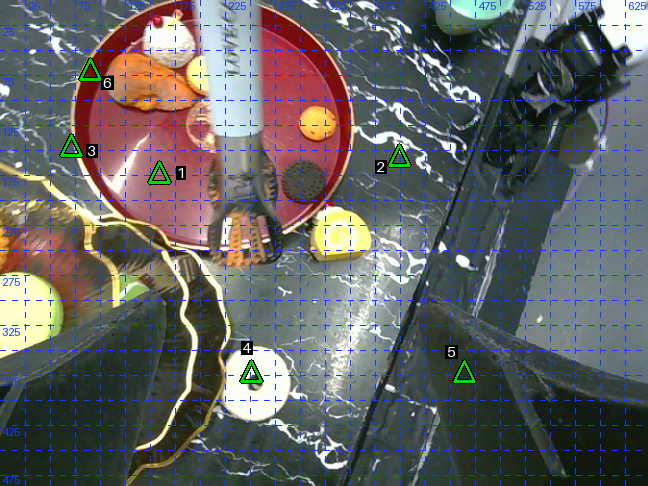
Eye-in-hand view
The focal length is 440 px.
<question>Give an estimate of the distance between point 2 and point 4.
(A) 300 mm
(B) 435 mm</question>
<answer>(A) 300 mm</answer>
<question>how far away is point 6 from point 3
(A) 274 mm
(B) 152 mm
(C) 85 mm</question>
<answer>(C) 85 mm</answer>
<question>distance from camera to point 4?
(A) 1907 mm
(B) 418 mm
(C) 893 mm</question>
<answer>(B) 418 mm</answer>
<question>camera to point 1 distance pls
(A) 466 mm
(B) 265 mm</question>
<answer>(A) 466 mm</answer>
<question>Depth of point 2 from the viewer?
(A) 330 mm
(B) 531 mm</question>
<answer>(B) 531 mm</answer>
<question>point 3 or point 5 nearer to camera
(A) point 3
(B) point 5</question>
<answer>(B) point 5</answer>
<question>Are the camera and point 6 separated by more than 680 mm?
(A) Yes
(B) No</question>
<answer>(B) No</answer>
